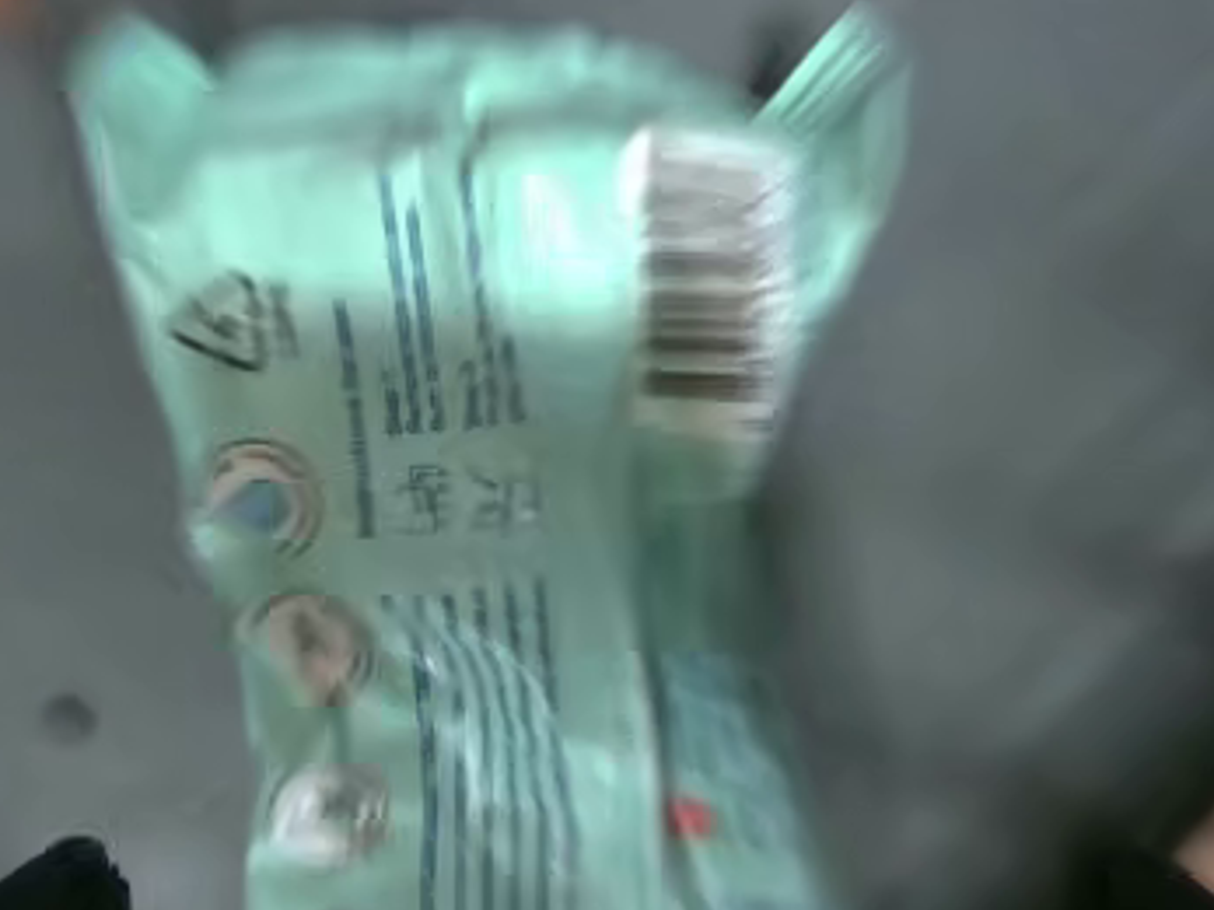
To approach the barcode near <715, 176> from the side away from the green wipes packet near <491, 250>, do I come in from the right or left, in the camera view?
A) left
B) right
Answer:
B
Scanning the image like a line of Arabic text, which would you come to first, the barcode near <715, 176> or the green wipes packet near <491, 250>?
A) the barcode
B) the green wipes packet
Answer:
A
